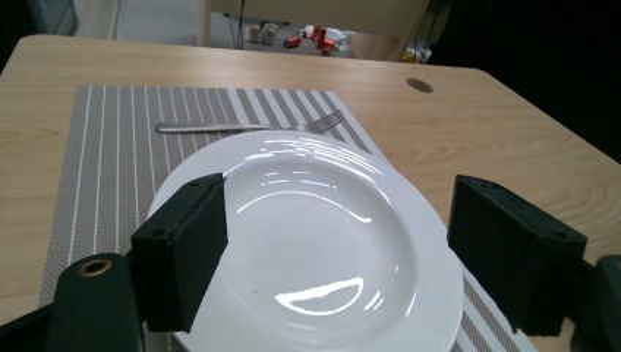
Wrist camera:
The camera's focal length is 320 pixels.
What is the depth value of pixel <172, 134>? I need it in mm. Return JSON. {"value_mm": 305}
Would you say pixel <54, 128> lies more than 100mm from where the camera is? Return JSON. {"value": true}
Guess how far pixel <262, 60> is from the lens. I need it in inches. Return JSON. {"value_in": 18.5}
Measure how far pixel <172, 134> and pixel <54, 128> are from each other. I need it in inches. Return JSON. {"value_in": 3.7}
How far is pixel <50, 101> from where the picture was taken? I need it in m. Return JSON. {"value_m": 0.299}
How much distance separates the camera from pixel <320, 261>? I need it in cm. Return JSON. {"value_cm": 23.3}
